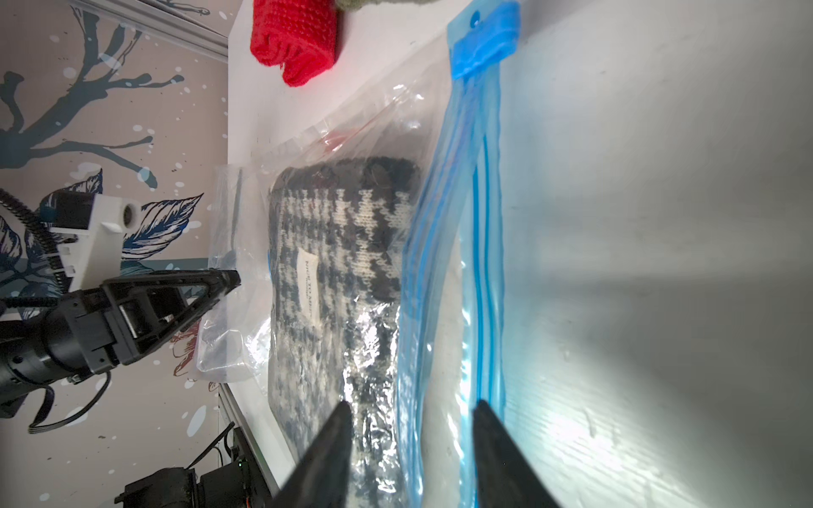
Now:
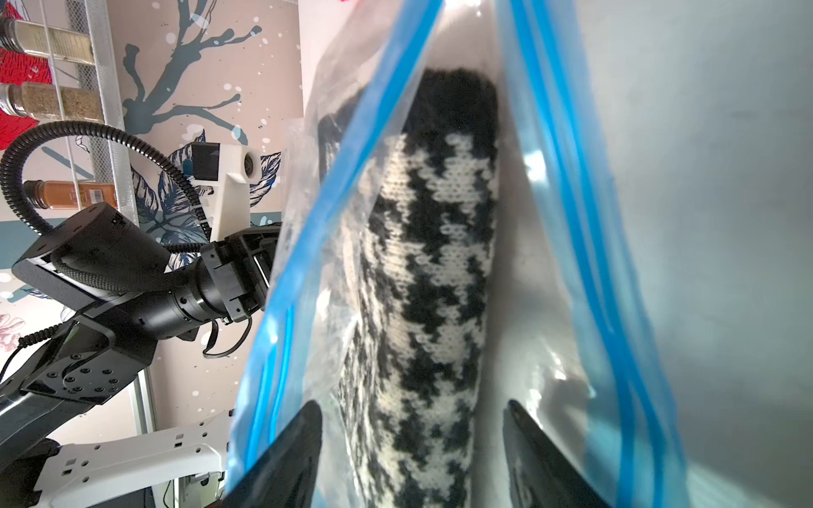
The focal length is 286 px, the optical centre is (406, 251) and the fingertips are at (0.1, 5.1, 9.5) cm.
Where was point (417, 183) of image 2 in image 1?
[379, 216]
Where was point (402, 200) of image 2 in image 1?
[368, 227]
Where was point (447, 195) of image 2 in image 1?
[395, 224]
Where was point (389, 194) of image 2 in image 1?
[360, 223]
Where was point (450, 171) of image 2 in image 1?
[397, 211]
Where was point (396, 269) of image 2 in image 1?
[362, 270]
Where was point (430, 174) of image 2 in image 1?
[386, 212]
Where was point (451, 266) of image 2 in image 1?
[397, 266]
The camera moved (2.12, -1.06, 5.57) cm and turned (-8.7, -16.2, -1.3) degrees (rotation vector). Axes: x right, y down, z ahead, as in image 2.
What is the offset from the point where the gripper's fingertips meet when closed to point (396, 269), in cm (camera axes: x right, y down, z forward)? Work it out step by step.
In image 1: (362, 270)
Lens distortion: small
Corrected for the turn = (362, 270) rotated by (8.7, 16.2, 1.3) degrees = (444, 226)
Disparity in x = 444 - 396 = 48 px
Pixels from centre = 444 - 406 = 38 px
Depth = (focal length * move right - pixels from centre * move ahead) / disparity = (286 * 2.12 - 38 * 5.57) / 48 = (606.32 - 211.66) / 48 = 394.66 / 48 = 8.2 cm
Right of the camera = (x - centre x) * depth / focal length = (396 - 406) * 8.2 / 286 = -0.3 cm
Down from the camera = (y - centre y) * depth / focal length = (269 - 251) * 8.2 / 286 = 0.5 cm
From the fingertips = (right, down, depth) - fingertips = (-0.3, 0.5, 8.2) - (0.1, 5.1, 9.5) = (-0.4, -4.6, -1.3) cm
Between the fingers? no
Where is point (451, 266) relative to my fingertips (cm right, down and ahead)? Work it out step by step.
In image 1: (397, 266)
Lens distortion: small, but non-square pixels can throw off triangulation
Depth: about 8.4 cm
Right of the camera = (x - centre x) * depth / focal length = (451 - 406) * 8.4 / 286 = 1.3 cm
Down from the camera = (y - centre y) * depth / focal length = (266 - 251) * 8.4 / 286 = 0.4 cm
From the fingertips = (right, down, depth) - fingertips = (1.3, 0.4, 8.4) - (0.1, 5.1, 9.5) = (1.2, -4.7, -1.1) cm
Between the fingers? no
